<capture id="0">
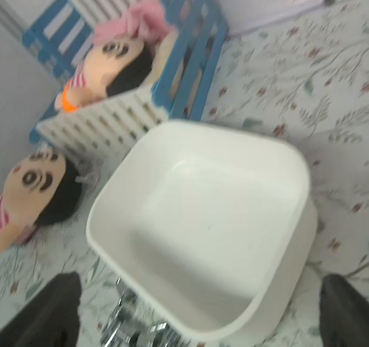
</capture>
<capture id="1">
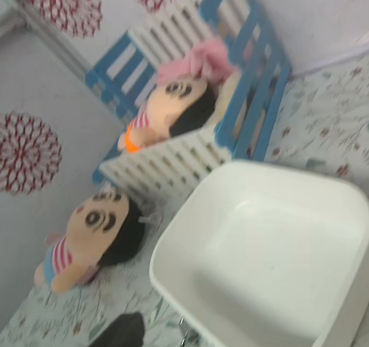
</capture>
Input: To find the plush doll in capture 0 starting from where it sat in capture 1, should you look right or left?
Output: left
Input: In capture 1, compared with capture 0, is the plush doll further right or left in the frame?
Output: right
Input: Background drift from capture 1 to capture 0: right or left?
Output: left
